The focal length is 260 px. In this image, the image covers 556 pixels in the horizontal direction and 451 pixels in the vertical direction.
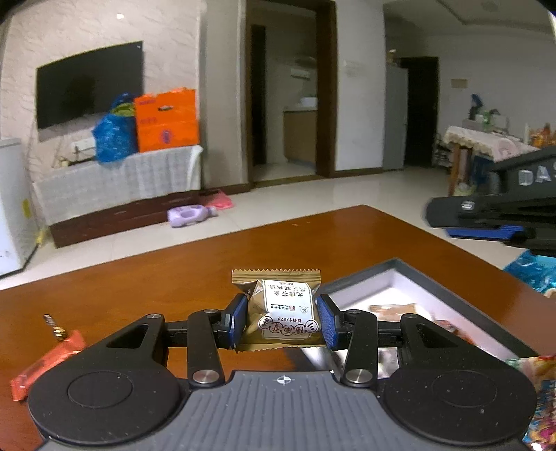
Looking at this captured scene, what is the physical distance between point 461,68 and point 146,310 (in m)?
5.18

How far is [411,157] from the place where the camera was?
428.1cm

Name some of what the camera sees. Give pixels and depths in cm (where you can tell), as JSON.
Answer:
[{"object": "brown wooden table", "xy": [174, 271], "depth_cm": 38.4}, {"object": "orange-red snack bar", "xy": [45, 361]}, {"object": "dark-rimmed box", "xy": [452, 295], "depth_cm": 25.0}, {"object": "tan snack packet", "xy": [278, 309]}]

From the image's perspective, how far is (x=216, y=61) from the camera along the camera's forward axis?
6.121 ft

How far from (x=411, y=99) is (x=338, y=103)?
2460 millimetres

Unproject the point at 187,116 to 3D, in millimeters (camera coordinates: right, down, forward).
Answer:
(-654, -829, 1585)

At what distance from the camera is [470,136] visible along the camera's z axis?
1.99 m

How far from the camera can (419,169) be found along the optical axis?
3.81 meters

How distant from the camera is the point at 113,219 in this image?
1.62 metres

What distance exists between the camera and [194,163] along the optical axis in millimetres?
1725

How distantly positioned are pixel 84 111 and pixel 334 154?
8.695 ft

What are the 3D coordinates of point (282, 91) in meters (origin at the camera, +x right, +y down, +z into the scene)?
(0.008, -2.241, 3.607)

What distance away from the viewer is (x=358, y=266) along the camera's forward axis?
1.303 ft

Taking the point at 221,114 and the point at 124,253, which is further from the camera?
the point at 221,114

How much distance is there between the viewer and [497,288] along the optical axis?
31.3 cm

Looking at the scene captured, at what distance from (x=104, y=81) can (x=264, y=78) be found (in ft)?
8.23

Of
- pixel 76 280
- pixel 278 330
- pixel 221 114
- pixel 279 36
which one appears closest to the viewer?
pixel 278 330

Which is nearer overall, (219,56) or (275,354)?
(275,354)
